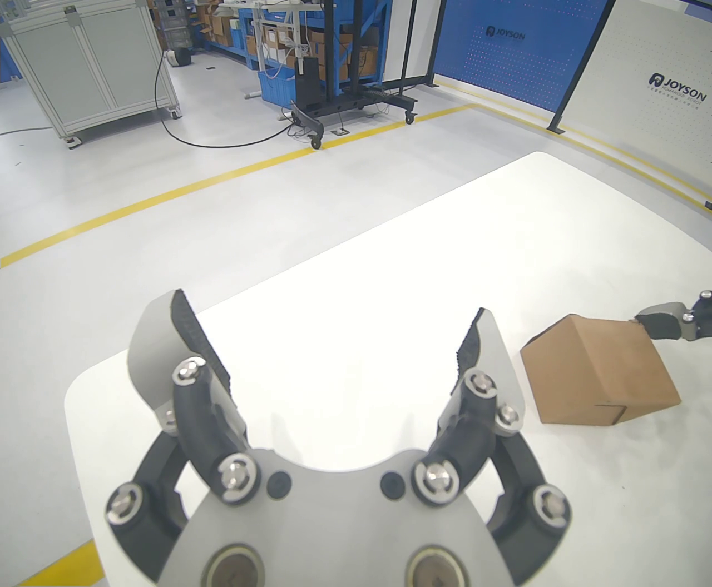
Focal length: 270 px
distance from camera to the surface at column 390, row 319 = 32.0 centimeters.
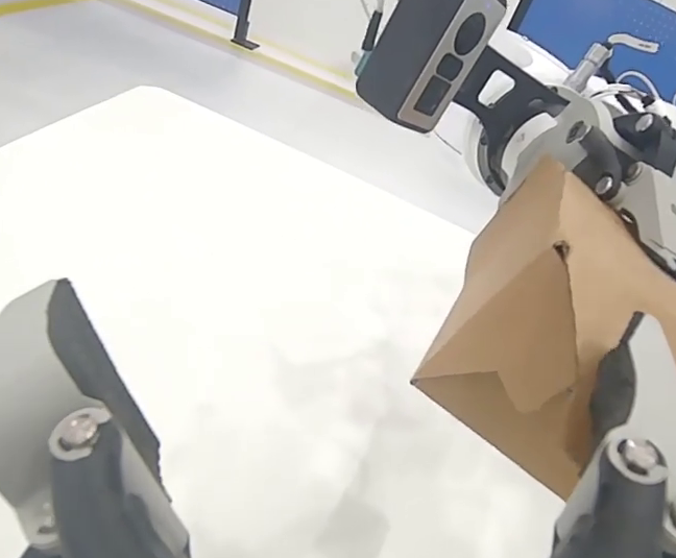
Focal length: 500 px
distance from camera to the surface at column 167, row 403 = 33.5 centimeters.
